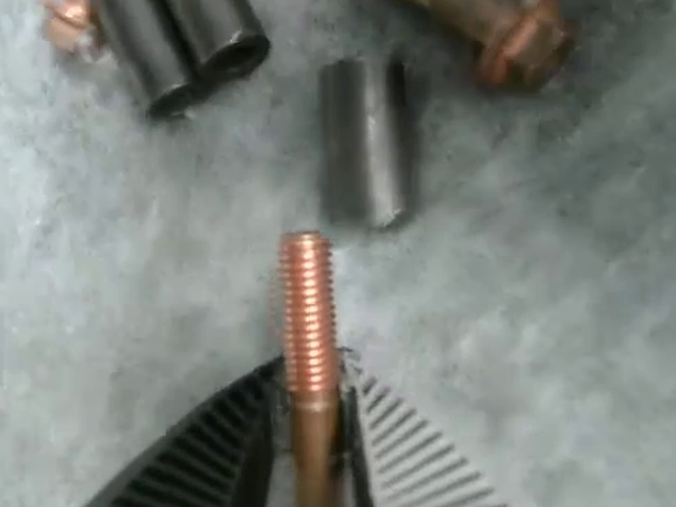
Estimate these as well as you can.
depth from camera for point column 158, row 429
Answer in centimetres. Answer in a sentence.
Along the camera's viewing axis, point column 158, row 429 is 16.3 cm out.
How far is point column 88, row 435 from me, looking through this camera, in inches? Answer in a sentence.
From the lens, point column 88, row 435 is about 6.8 in away.
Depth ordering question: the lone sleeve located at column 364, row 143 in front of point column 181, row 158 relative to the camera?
Yes.
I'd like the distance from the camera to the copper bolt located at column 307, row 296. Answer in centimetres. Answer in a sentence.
From the viewpoint of this photo, the copper bolt located at column 307, row 296 is 11.3 cm away.
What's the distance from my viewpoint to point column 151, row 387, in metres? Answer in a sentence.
Point column 151, row 387 has a depth from the camera of 0.163 m.
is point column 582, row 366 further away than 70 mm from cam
Yes.
